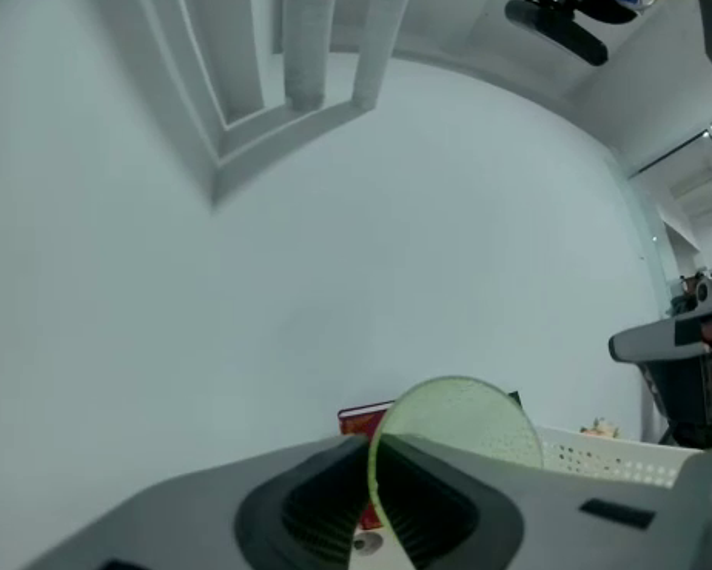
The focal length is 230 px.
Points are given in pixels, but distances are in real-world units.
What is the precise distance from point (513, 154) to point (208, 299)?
1.196 meters

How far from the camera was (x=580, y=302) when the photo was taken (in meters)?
0.660

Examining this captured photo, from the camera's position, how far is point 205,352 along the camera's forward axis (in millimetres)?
439

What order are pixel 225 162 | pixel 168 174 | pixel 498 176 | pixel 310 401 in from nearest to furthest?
pixel 168 174
pixel 310 401
pixel 225 162
pixel 498 176

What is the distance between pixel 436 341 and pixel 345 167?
54.4 centimetres

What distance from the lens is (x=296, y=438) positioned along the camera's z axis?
43.7cm

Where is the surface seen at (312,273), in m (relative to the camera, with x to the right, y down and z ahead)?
(-0.103, -0.028, 0.548)

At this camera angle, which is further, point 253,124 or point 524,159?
point 524,159

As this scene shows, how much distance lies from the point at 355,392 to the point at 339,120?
0.820 meters

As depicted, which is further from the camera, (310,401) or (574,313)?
(574,313)

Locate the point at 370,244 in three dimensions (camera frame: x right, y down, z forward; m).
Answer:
(0.037, -0.104, 0.593)

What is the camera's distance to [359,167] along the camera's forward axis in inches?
26.05

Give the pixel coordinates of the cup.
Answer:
[469, 418]

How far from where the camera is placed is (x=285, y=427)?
44.0cm

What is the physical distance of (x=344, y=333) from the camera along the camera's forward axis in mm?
519

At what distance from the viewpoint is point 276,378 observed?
0.468 metres

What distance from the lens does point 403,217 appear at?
24.84 inches

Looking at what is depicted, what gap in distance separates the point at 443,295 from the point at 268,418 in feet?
1.695
